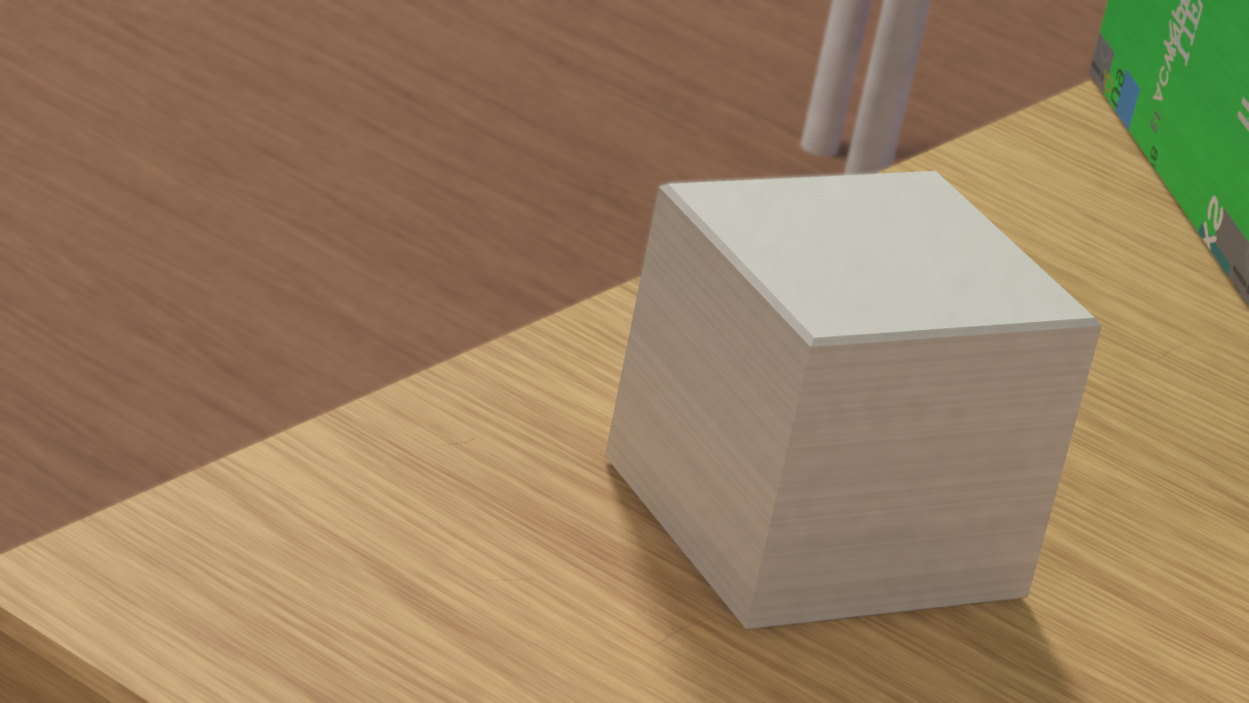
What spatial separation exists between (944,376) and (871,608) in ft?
0.137

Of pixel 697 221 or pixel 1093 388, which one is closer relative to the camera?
pixel 697 221

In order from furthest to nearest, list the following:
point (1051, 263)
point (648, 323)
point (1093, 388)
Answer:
point (1051, 263) > point (1093, 388) > point (648, 323)

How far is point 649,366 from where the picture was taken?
558 mm

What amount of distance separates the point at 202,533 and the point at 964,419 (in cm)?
11.8

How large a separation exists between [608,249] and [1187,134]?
1694mm

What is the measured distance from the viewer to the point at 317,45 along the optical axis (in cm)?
260.9

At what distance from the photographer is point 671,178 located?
8.240 feet

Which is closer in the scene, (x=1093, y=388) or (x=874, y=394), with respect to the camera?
(x=874, y=394)

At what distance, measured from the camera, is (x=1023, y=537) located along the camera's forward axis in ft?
1.810

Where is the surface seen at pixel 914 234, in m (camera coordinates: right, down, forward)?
(0.046, -0.018, 0.551)

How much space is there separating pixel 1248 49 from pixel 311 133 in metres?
1.829

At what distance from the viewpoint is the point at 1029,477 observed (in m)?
0.546

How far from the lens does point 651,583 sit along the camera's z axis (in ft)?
1.786

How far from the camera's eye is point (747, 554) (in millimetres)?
534

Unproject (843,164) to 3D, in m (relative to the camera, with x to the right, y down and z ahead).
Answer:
(0.162, -0.138, 2.586)

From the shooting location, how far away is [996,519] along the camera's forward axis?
21.54 inches

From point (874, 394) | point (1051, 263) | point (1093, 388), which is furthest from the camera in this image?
point (1051, 263)

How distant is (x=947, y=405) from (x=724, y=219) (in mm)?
46

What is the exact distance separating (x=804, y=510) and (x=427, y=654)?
0.201 ft

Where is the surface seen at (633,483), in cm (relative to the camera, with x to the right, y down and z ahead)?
(0.2, 2.1, 56.6)

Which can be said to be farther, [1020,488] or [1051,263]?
[1051,263]

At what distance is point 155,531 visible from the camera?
0.532m
